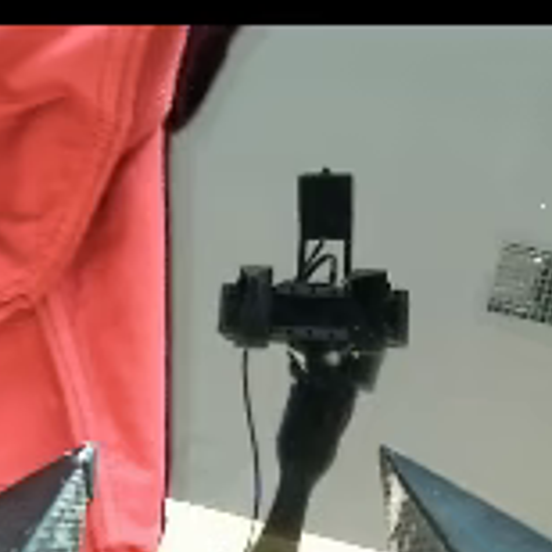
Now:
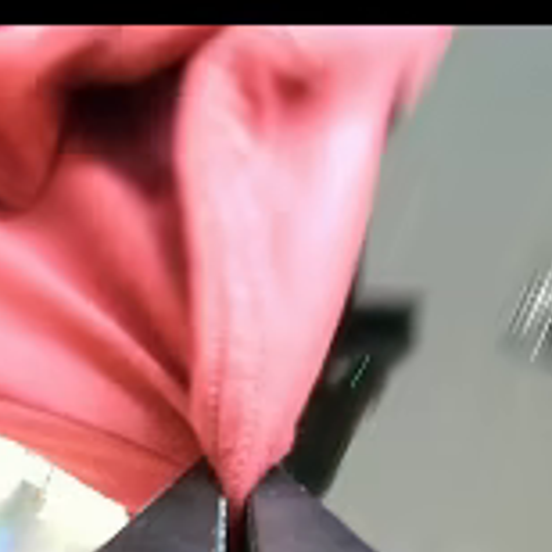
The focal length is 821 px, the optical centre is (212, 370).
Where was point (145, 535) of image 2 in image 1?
on the gripper
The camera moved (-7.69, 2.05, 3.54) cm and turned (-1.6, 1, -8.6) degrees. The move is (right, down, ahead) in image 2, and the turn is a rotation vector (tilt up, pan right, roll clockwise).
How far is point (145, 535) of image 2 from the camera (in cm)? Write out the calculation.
Same point in image 1: it moves with the camera, so can't triangulate
Depth ≈ 12.5 cm
